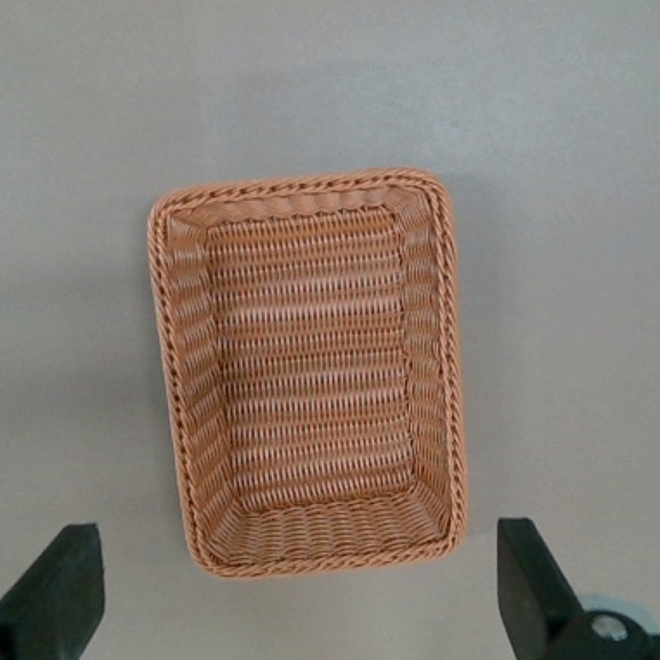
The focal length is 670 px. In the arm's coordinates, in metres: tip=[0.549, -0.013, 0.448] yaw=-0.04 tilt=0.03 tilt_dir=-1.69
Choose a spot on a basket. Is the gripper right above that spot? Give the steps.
Basket: pixel (304, 293)
Spot straight below the gripper: (329, 282)
Gap right in the picture ≈ -0.023 m
Gap up in the picture ≈ -0.009 m
Picture right, in the arm's axes = (cos(yaw), sin(yaw)) = (cos(-0.04), sin(-0.04)) = (0.999, -0.040)
Picture up, in the arm's axes = (-sin(yaw), cos(yaw)) = (0.040, 0.999)
Move = gap right × picture right + gap up × picture up = -0.023 × (0.999, -0.040) + (-0.009) × (0.040, 0.999) = (-0.023, -0.008) m
Goal = tip + move = (0.549, -0.013) + (-0.023, -0.008) = (0.526, -0.021) m
Length of the move = √((-0.023)² + (-0.008)²) = 0.024 m
Lined up (within 0.02 m)? 0.024 ≥ 0.02, so no
